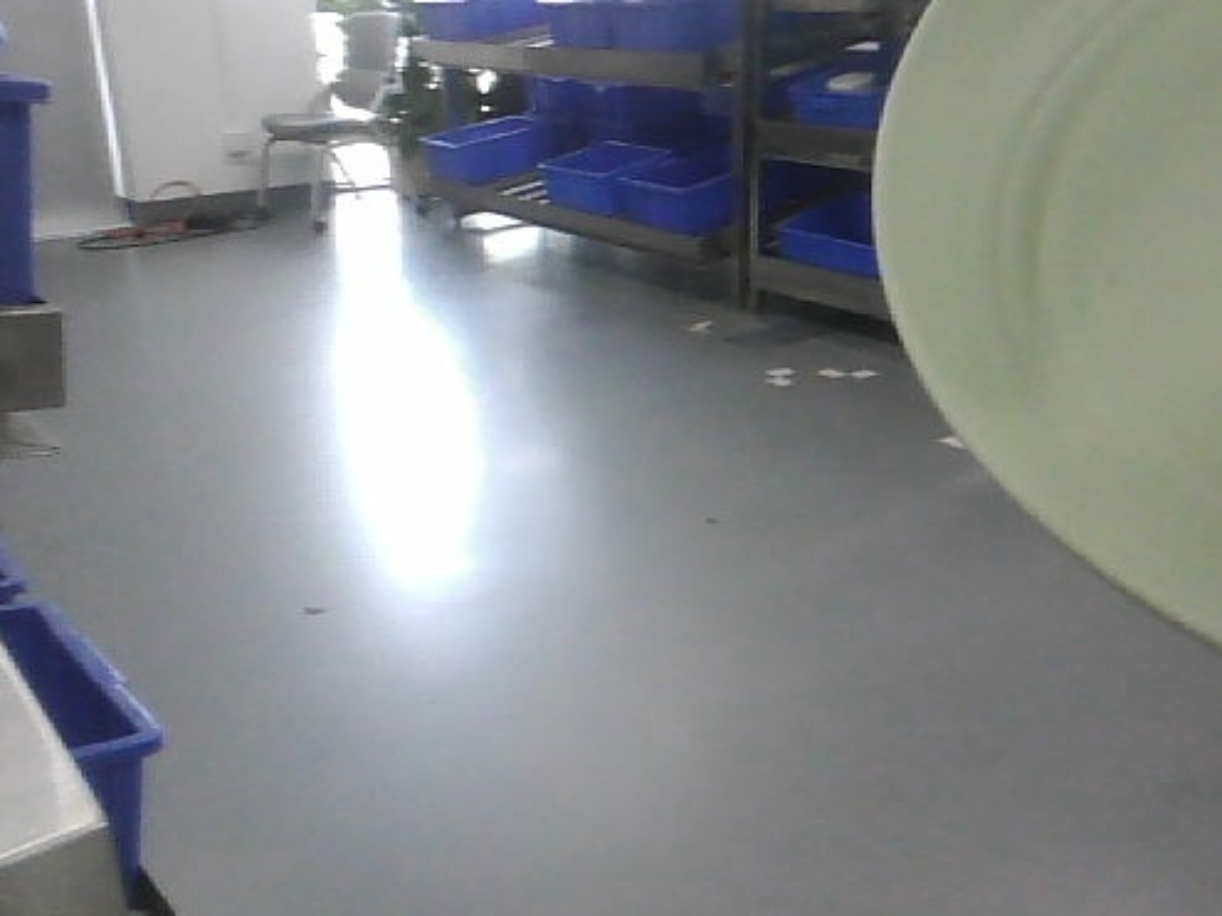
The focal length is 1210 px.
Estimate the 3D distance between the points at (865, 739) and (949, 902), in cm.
34.5
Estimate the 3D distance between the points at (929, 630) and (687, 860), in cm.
65.5
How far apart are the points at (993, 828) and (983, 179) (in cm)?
137.8
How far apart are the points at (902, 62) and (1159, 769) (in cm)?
153.6
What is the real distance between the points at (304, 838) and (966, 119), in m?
1.459
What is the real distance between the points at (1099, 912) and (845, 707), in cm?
49.1
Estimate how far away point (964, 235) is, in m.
0.243
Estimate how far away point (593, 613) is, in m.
2.031
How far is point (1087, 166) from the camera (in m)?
0.251
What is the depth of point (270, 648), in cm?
200.6
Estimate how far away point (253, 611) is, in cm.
210.5
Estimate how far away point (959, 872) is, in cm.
144.9
